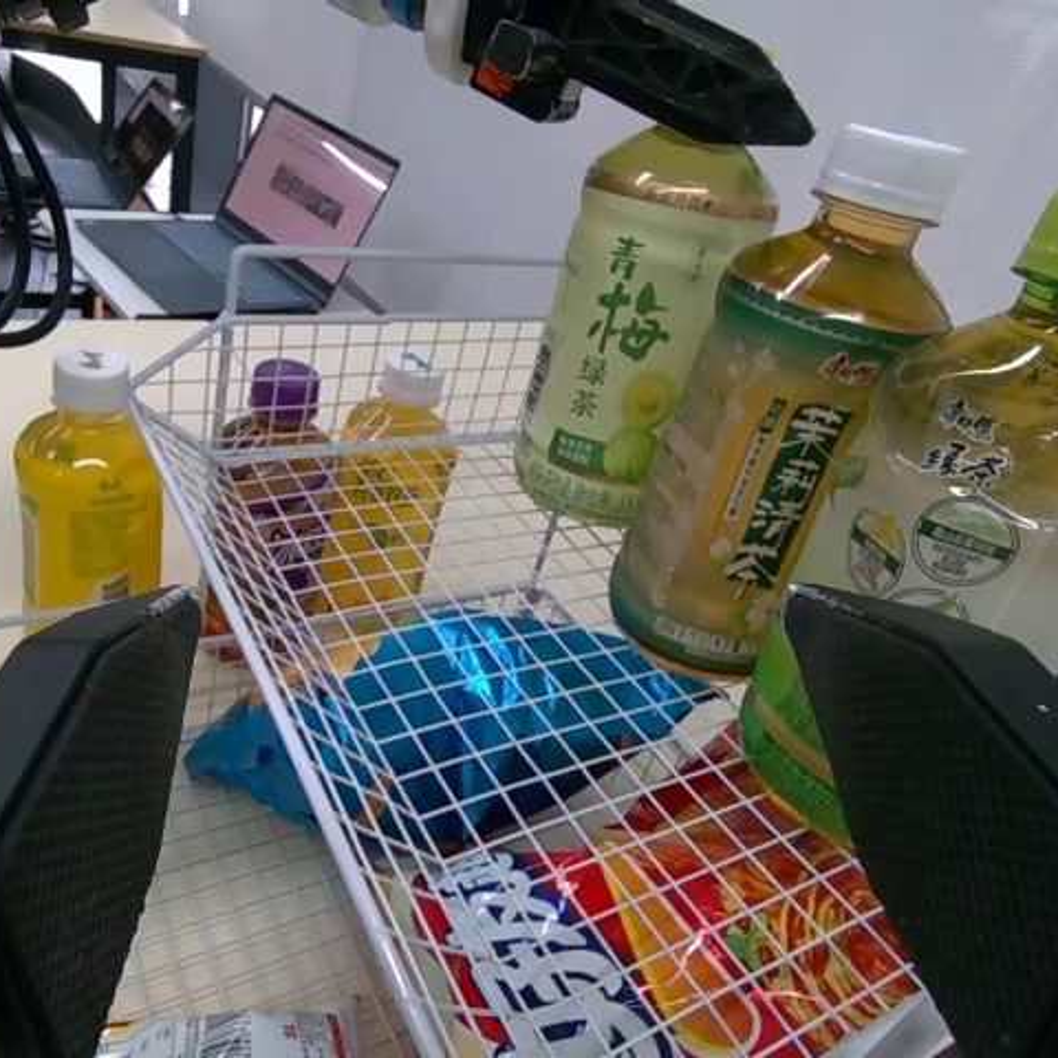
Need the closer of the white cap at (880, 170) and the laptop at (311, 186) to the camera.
white cap
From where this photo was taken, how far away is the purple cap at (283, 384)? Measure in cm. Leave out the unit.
32.5
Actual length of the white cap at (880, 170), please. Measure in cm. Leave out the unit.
2.7
